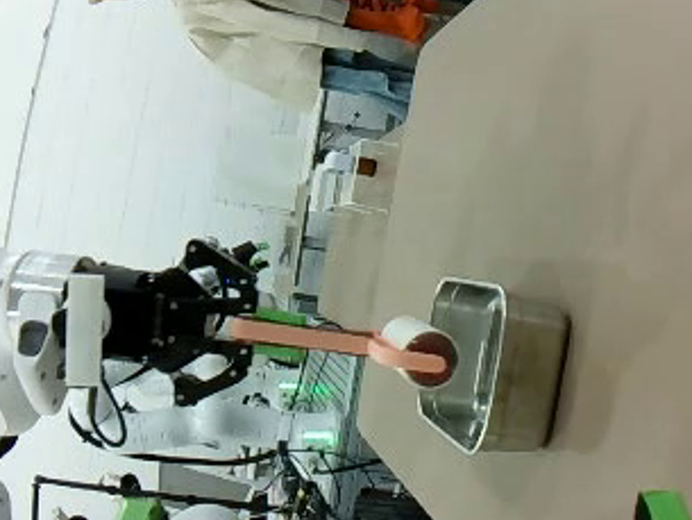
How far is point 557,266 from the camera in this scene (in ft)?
2.038

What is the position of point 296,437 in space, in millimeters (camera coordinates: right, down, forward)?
(-142, 487, 2239)

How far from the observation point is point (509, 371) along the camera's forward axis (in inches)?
21.78

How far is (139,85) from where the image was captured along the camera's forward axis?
14.274ft

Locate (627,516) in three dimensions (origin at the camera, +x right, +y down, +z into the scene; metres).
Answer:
(0.166, 0.153, 0.454)

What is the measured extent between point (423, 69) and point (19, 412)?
0.788 metres

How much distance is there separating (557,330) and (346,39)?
263.6 centimetres

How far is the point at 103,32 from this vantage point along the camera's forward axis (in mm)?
4319

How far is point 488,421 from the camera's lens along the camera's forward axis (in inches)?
21.78

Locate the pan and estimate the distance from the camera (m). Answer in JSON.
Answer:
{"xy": [507, 364], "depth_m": 0.552}

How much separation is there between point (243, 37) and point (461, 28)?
228.8 cm

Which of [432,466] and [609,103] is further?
[432,466]

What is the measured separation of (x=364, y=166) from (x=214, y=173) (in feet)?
6.843

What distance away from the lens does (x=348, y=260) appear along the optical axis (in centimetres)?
259.0

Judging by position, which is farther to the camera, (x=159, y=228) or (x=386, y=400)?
(x=159, y=228)

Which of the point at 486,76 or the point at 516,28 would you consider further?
the point at 486,76

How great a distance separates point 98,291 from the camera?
1.780 ft

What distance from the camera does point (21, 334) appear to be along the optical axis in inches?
22.88
